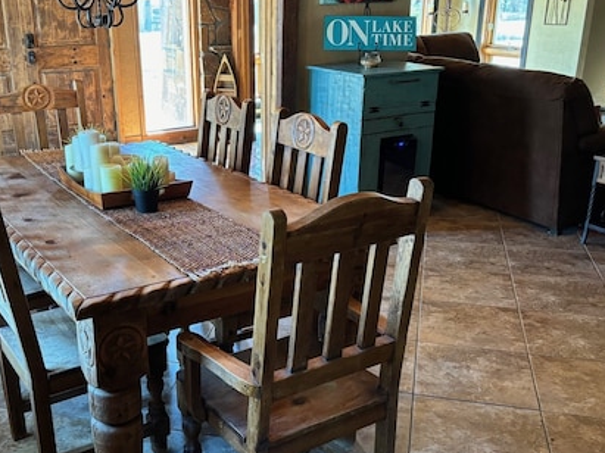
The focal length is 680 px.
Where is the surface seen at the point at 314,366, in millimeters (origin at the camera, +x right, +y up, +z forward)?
(27, -333, 1602)

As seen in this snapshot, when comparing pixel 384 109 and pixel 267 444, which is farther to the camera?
pixel 384 109

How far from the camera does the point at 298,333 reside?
5.00 feet

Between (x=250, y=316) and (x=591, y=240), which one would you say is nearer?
(x=250, y=316)

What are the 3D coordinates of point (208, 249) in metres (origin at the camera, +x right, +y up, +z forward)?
(-0.26, -0.06, 1.86)

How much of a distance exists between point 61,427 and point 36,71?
3651 mm

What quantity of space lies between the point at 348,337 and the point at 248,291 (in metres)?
0.49

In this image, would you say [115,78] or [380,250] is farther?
[115,78]

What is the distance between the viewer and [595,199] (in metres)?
4.17

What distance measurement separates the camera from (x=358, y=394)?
1792 millimetres

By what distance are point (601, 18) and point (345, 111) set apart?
18.3 feet

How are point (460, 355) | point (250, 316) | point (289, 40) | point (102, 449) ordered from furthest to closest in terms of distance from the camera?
point (289, 40) > point (460, 355) > point (250, 316) > point (102, 449)

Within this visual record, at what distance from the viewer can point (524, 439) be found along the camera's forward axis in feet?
7.66

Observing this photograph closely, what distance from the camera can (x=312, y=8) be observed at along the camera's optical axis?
4.23 meters

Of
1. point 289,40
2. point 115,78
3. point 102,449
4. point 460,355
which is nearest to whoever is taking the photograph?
point 102,449

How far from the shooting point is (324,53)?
14.4 ft

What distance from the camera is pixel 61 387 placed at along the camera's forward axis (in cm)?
185

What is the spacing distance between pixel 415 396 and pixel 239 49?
4978 millimetres

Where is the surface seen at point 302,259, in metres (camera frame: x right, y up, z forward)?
(0.00, -0.07, 1.42)

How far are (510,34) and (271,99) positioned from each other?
19.1ft

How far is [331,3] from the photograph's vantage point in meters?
4.28

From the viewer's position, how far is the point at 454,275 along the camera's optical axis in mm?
3688

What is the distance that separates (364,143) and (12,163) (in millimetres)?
2123
